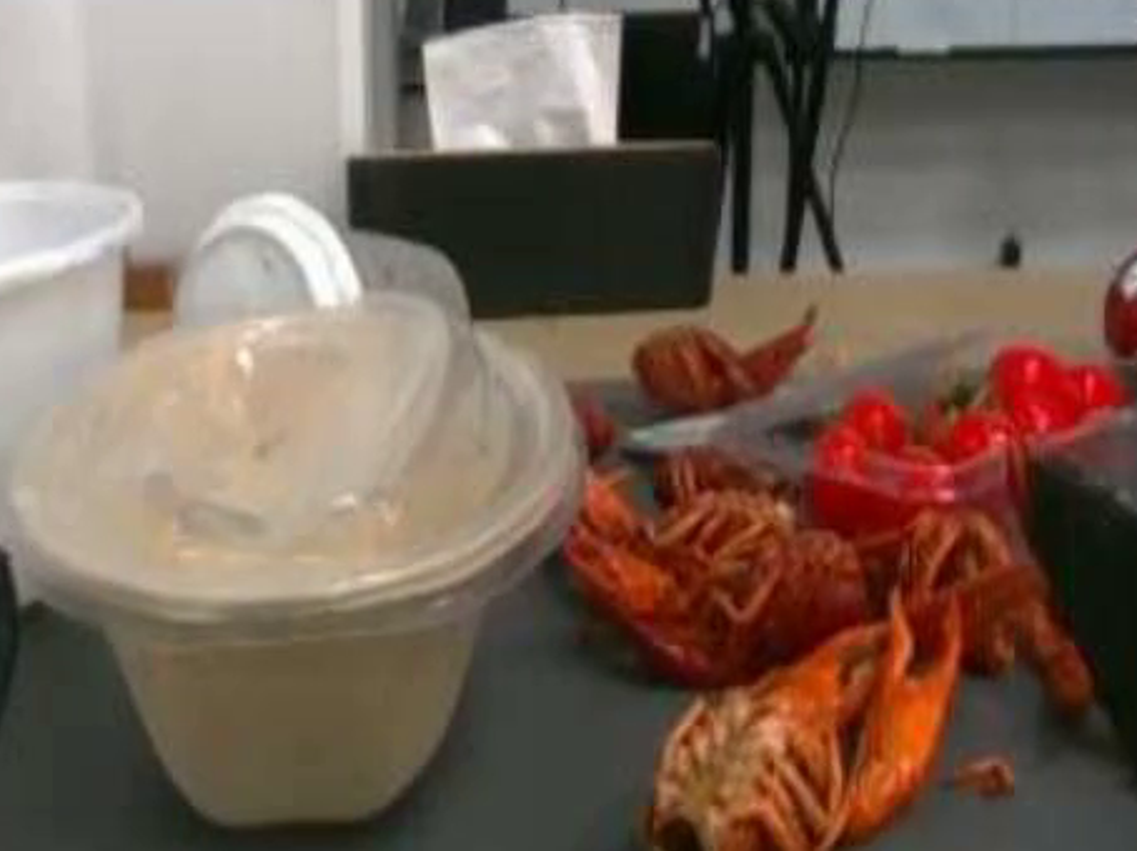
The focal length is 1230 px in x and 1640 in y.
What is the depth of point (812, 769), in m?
0.27
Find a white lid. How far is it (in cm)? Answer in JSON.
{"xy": [266, 254], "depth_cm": 47.0}
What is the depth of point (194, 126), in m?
0.78
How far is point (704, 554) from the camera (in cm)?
37.8
